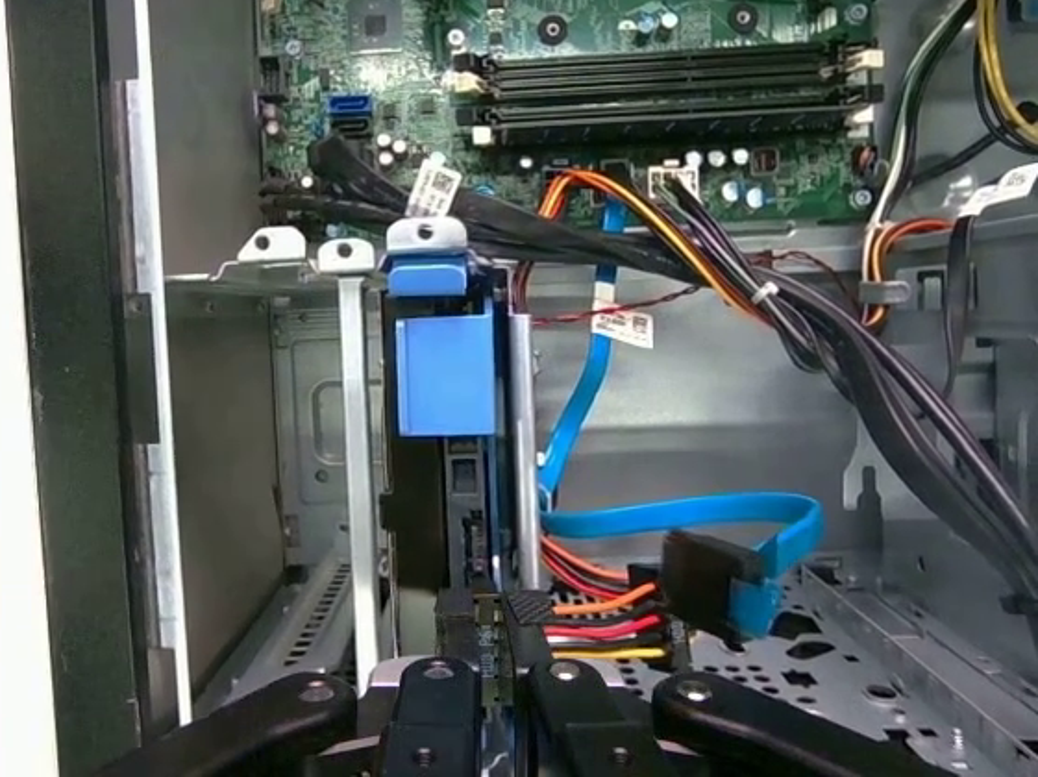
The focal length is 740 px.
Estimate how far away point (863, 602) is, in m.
0.28
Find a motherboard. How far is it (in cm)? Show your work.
Pixel: (517, 36)
Opposite edges: (261, 55), (879, 55)
Size in the image = 879 - 261 = 618 px
True size ≈ 23.9 cm
Depth = focal length × true size / size in the image = 740 × 23.9 / 618 = 28.6 cm
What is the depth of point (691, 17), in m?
0.29
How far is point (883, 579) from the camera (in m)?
0.30
